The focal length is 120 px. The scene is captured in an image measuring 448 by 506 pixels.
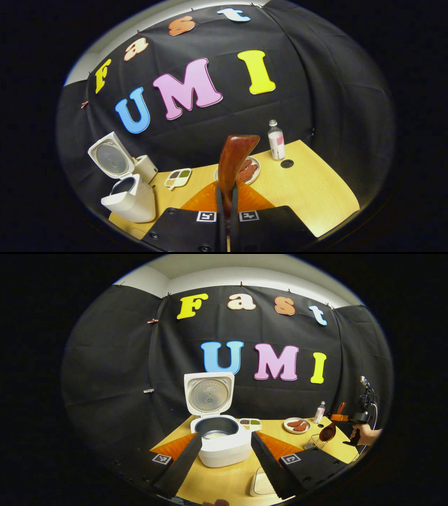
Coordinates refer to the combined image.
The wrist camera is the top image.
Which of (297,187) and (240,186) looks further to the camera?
(297,187)

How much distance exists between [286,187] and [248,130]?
406 millimetres

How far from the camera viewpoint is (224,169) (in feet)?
0.340

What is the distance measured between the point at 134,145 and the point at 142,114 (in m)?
0.295

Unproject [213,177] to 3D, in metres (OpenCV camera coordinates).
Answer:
(-0.048, 0.267, 0.476)

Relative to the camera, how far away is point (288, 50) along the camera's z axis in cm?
49.1

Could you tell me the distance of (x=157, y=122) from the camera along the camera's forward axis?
63.9cm

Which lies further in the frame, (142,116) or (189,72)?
(142,116)

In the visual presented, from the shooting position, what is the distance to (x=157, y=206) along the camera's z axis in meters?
0.336

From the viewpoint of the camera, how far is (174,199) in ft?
1.243

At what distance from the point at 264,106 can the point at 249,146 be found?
552 mm

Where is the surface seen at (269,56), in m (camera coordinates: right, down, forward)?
(0.256, -0.455, 0.513)

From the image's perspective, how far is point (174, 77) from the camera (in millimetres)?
560

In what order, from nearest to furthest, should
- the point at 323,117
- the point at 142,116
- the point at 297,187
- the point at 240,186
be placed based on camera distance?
the point at 240,186 → the point at 297,187 → the point at 323,117 → the point at 142,116

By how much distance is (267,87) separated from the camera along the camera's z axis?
0.565 meters

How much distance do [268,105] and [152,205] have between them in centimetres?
80.5

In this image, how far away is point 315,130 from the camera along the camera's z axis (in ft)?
1.967
